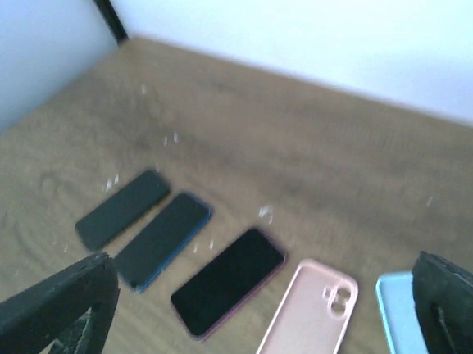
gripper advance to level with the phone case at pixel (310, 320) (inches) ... 7
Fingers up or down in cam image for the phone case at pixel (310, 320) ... down
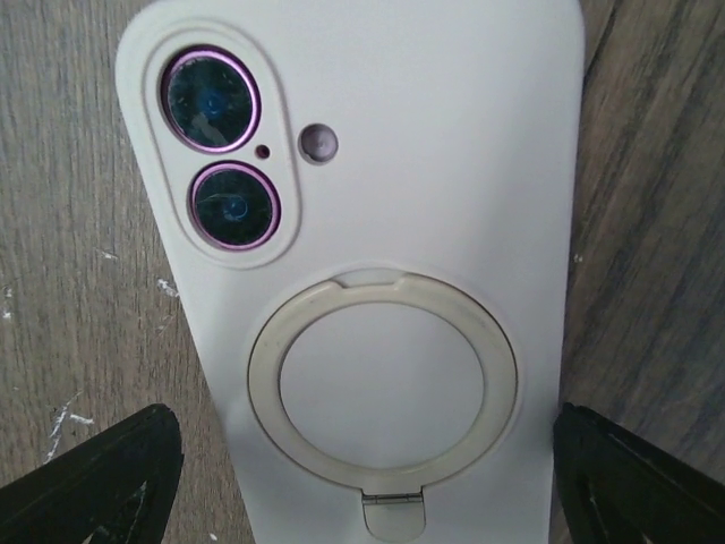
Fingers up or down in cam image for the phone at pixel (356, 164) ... up
